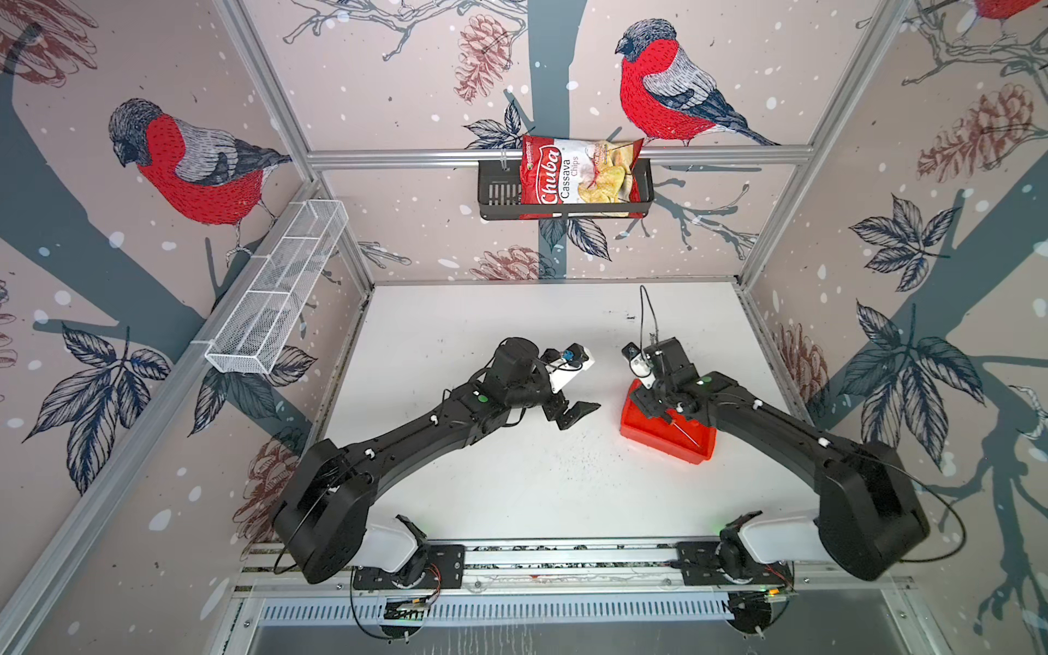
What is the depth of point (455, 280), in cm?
128.0
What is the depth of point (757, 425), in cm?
53.3
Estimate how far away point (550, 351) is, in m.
0.757
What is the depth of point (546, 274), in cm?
126.2
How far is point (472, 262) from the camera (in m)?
1.221
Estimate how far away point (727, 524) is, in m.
0.694
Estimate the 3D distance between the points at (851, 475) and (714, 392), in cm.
20.1
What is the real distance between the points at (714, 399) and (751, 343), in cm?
59.2
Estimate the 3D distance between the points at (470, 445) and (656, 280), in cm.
89.4
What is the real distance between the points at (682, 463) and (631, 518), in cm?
17.4
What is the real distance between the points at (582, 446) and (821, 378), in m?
0.598
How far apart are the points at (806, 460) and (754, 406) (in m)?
0.098
